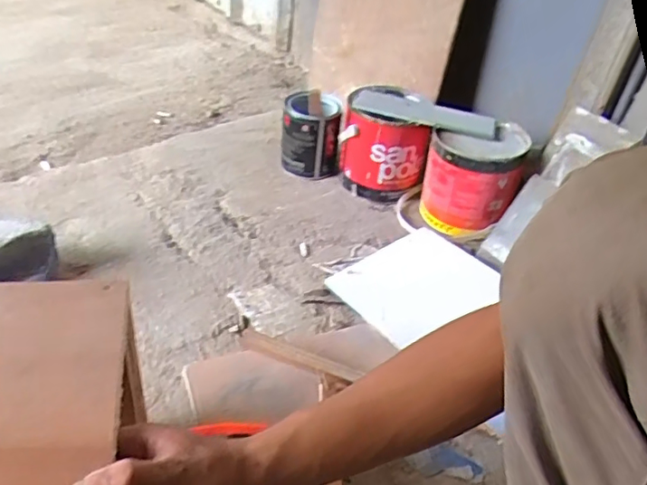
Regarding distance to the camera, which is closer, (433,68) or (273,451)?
(273,451)

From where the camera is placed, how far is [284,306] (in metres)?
0.796

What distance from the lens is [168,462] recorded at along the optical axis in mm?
371

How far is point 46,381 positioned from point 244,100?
44.07 inches

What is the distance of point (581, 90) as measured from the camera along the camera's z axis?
0.921 metres

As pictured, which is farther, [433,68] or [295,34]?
[295,34]

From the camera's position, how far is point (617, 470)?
0.901 ft

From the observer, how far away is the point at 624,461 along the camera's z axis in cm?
26.8

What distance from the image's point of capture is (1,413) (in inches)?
15.01

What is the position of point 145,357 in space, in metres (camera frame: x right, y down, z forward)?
(-0.222, 0.143, 0.707)

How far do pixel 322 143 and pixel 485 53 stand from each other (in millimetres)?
370

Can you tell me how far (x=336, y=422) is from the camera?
425 mm

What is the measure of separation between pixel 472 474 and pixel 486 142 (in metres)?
0.526

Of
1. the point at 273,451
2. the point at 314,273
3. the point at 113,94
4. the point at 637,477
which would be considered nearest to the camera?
the point at 637,477

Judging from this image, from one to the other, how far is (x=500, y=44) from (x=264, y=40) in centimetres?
101.1

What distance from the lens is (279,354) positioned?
0.679 meters

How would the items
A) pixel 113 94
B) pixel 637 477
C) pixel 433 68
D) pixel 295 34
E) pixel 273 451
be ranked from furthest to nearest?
pixel 295 34 > pixel 113 94 > pixel 433 68 > pixel 273 451 > pixel 637 477

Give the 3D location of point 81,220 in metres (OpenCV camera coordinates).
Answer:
(-0.376, -0.034, 0.886)

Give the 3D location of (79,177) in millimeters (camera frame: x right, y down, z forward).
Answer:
(-420, -111, 979)

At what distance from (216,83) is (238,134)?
394 mm

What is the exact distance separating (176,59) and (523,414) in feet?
4.879

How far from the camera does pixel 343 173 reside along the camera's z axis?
108.8 centimetres
